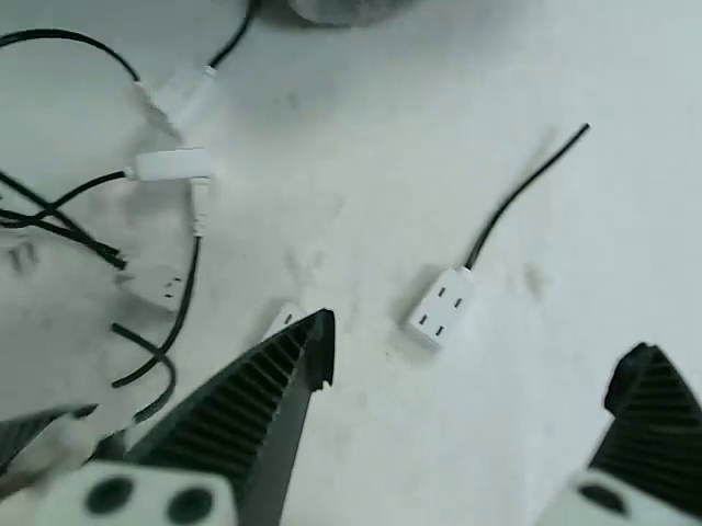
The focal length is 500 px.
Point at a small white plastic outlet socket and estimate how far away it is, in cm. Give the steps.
Location: (432, 320)
Edge pixels: (420, 341), (465, 269)
Size in the image = sqrt((465 - 420)**2 + (341 - 269)**2) = 85 px
True size ~ 5.4 cm
Distance from the camera = focal length * true size / size in the image = 500 * 5.4 / 85 = 31.8 cm
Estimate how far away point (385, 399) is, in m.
0.32
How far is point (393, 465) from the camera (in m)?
0.31
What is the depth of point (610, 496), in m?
0.07
